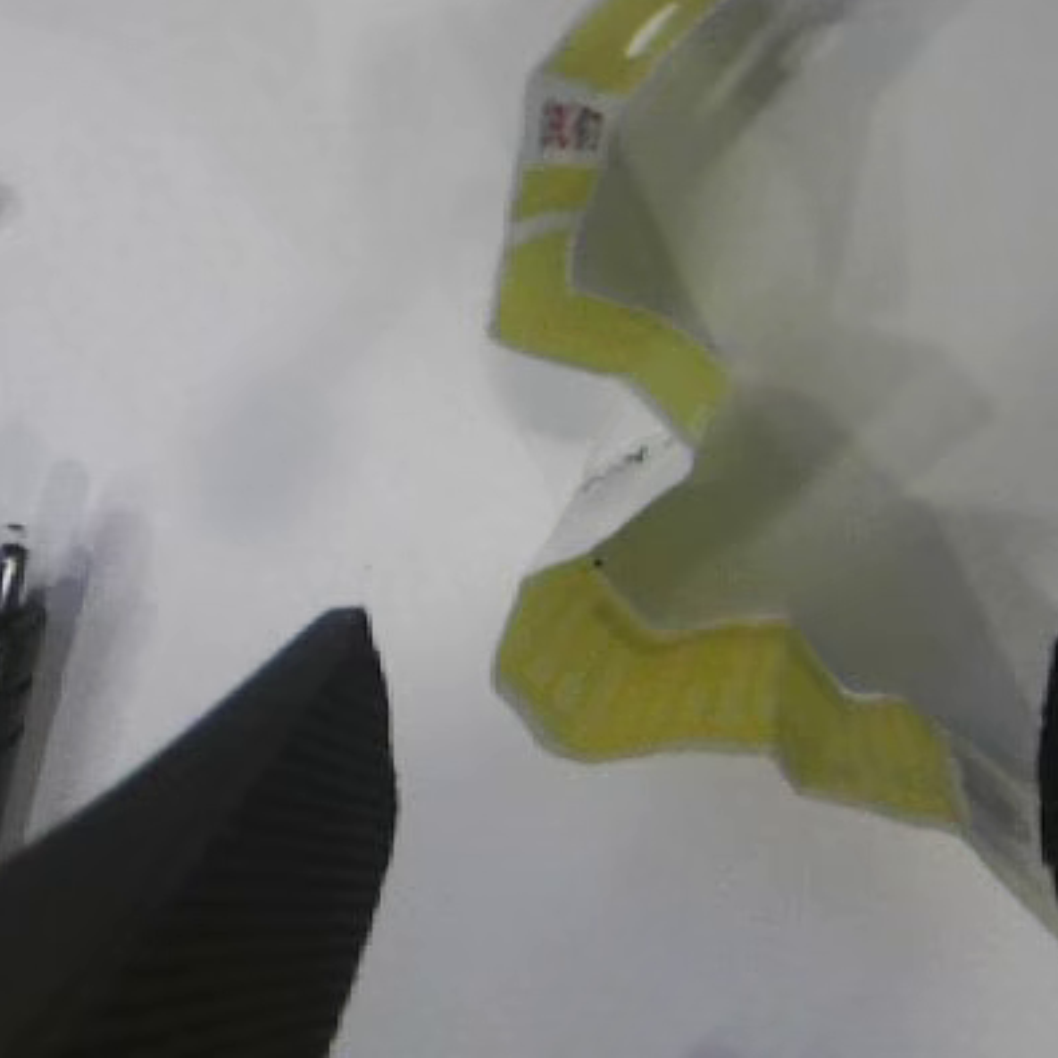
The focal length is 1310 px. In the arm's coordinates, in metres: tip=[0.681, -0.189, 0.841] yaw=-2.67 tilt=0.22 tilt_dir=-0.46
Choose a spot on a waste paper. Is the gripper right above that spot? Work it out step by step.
Waste paper: pixel (716, 499)
Spot straight below the gripper: (746, 483)
Offset right in the picture ≈ -0.004 m
Offset up in the picture ≈ -0.003 m
Picture right, in the arm's axes = (cos(yaw), sin(yaw)) = (cos(-2.67), sin(-2.67)) = (-0.891, -0.454)
Picture up, in the arm's axes = (-sin(yaw), cos(yaw)) = (0.454, -0.891)
Move = offset right × picture right + offset up × picture up = -0.004 × (-0.891, -0.454) + (-0.003) × (0.454, -0.891) = (0.002, 0.004) m
Target = tip + move = (0.681, -0.189) + (0.002, 0.004) = (0.683, -0.185) m
Length of the move = √(0.002² + 0.004²) = 0.004 m
Lined up (within 0.02 m)? 0.004 < 0.02, so yes
